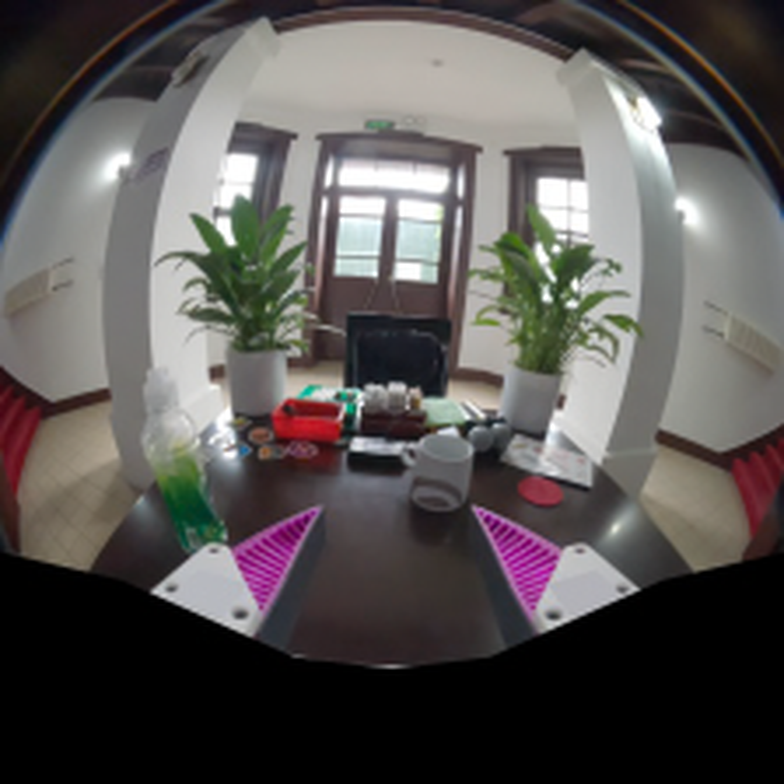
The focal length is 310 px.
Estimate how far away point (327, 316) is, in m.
3.727
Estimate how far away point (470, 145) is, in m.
2.687
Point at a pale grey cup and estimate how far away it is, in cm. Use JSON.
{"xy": [439, 474], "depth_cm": 40.7}
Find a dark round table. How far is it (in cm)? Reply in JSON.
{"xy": [369, 579], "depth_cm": 30.1}
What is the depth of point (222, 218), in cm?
259.8
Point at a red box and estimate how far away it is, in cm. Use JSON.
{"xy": [309, 425], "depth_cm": 58.5}
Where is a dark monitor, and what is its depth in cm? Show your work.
Location: (393, 355)
Opposite edges: (348, 348), (446, 358)
Span in pixels = sqrt((446 - 348)^2 + (358 - 348)^2) = 99 px
Actual span: about 37.0 cm
Distance = focal length * actual span / span in pixels = 310 * 37.0 / 99 = 115.9 cm
